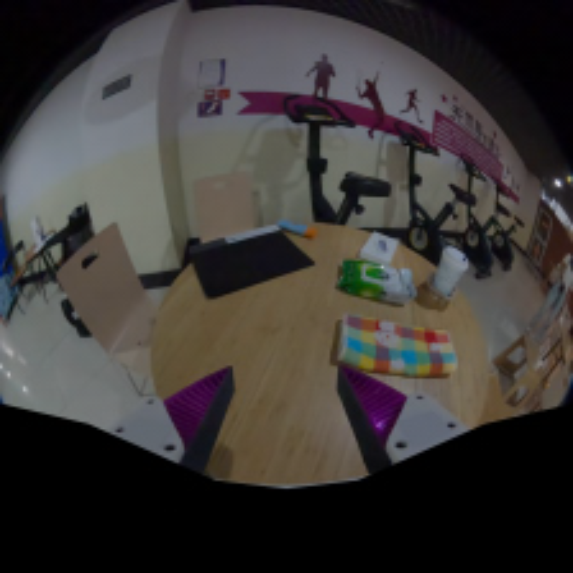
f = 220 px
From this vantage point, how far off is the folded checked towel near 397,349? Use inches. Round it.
16 inches

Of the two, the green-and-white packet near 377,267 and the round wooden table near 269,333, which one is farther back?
the green-and-white packet

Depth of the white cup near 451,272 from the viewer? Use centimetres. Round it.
49 centimetres

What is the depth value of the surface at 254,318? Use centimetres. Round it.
48 centimetres

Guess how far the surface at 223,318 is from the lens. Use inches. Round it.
19 inches

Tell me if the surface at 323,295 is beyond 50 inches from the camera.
no

